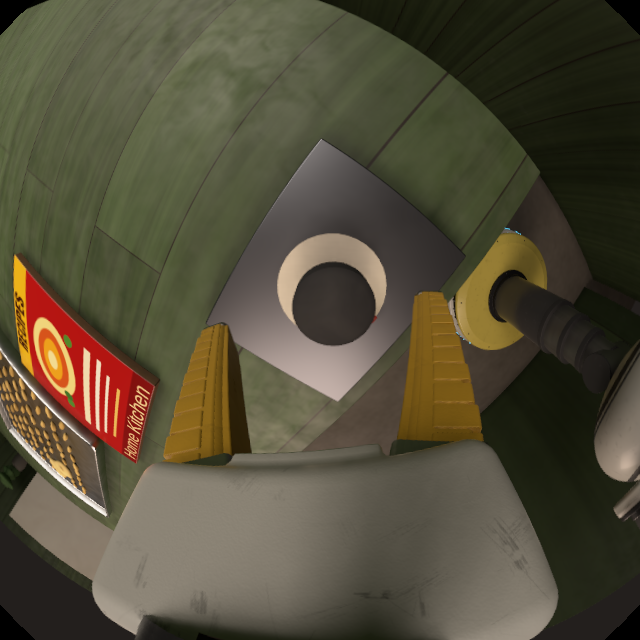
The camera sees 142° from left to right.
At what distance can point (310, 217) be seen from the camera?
217 mm

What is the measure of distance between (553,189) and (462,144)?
1.198m

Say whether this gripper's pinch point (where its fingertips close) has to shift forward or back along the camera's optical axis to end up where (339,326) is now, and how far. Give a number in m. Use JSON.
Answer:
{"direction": "forward", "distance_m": 0.027}

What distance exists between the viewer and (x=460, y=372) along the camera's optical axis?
0.251 feet

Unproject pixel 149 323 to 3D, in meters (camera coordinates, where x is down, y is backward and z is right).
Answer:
(0.004, -0.282, -0.219)

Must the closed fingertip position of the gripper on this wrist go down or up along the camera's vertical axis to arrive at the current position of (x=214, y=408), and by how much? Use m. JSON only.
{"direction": "down", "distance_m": 0.028}

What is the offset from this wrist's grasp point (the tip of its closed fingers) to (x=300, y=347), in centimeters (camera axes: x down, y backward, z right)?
(2.5, -10.1, -2.2)

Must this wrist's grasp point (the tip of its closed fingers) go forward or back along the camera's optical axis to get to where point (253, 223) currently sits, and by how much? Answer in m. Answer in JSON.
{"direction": "forward", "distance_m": 0.067}

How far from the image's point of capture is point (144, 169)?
0.676 feet

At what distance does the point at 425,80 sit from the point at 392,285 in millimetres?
228

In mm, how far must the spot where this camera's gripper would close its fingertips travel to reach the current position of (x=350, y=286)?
37

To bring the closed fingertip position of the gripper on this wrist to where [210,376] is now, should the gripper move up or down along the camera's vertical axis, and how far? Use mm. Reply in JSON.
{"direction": "down", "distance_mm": 21}

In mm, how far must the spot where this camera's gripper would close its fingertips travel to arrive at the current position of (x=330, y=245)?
91

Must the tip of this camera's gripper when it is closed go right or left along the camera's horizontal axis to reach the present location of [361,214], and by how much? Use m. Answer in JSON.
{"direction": "right", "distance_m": 0.036}

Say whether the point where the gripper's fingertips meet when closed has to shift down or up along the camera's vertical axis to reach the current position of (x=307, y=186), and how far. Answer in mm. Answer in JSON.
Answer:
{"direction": "up", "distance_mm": 121}

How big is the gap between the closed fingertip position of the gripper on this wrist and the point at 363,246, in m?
0.097

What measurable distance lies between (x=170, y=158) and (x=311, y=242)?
0.183 meters

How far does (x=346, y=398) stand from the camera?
32.0cm

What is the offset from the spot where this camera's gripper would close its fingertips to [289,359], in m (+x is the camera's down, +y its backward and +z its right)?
(0.039, -0.107, -0.034)

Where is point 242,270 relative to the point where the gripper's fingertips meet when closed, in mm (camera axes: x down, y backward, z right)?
(-51, -69, -76)
